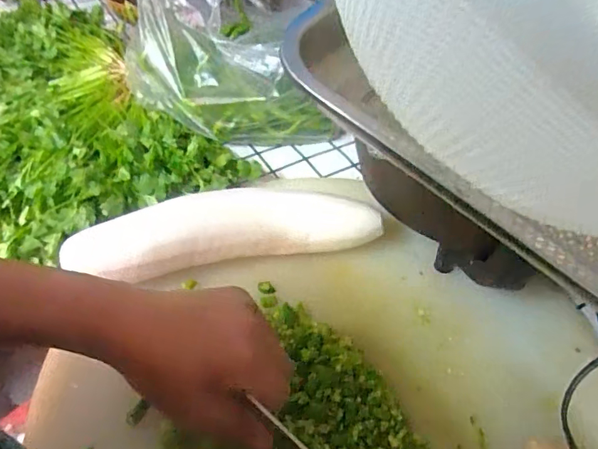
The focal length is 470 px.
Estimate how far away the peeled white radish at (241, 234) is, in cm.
43.7
